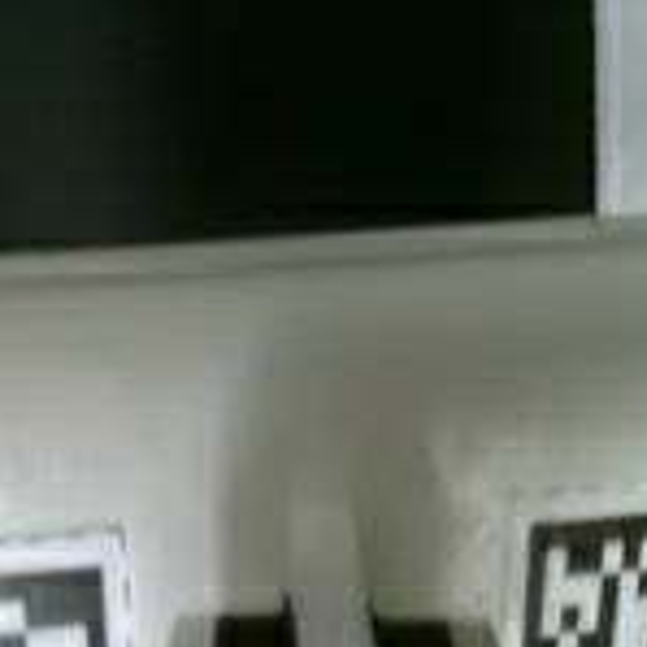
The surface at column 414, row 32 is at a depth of 152 millimeters.
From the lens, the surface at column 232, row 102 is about 150 millimeters away.
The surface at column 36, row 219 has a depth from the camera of 149 millimeters.
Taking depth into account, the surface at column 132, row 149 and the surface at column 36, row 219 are 23 millimeters apart.
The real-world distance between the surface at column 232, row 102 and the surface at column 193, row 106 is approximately 9 millimeters.
